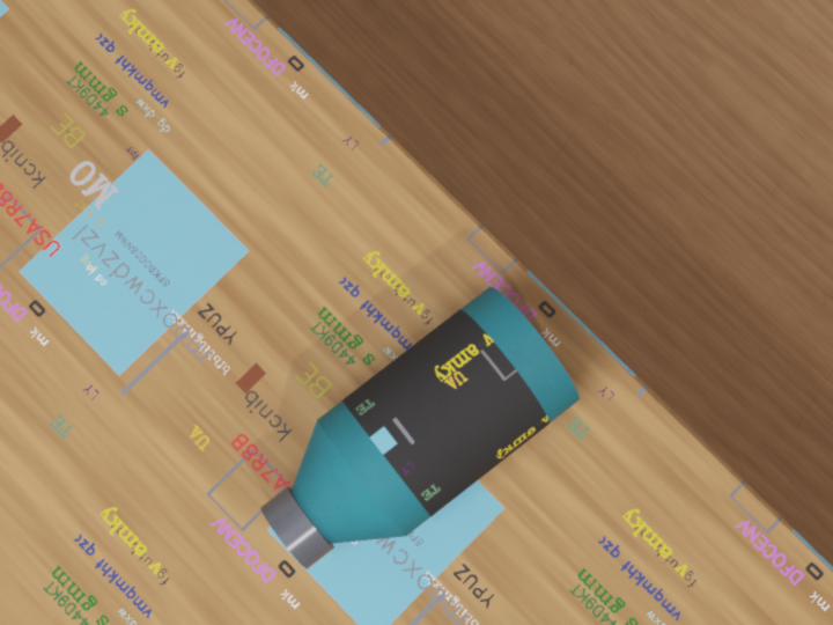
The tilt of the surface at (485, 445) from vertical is 46 degrees.
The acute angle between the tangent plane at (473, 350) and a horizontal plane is 22 degrees.
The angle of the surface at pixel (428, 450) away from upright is 72 degrees.
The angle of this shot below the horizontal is 82 degrees.
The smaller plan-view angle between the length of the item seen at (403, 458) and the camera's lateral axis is 38 degrees.
